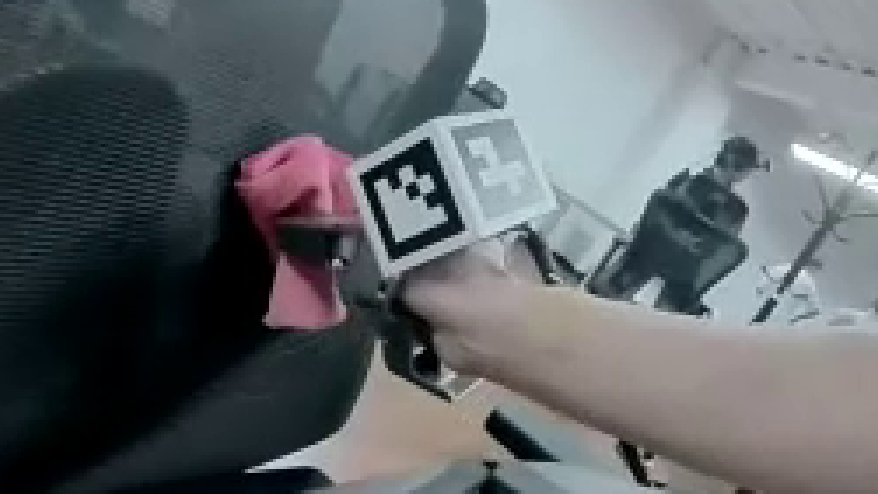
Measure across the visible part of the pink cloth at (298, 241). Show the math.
Actual span ≈ 13.7 cm
Edges: (291, 138), (305, 330)
Apparent span = √((305 - 291)² + (330 - 138)²) = 193 px
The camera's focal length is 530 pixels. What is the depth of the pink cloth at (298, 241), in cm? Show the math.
Distance from the camera = focal length · actual span / apparent span = 530 · 13.7 / 193 = 37.6 cm
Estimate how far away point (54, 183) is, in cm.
24.2
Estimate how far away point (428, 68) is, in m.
0.47
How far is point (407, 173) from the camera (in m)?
0.27
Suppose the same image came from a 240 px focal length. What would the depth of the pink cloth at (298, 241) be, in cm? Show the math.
Distance from the camera = focal length · actual span / apparent span = 240 · 13.7 / 193 = 17.0 cm
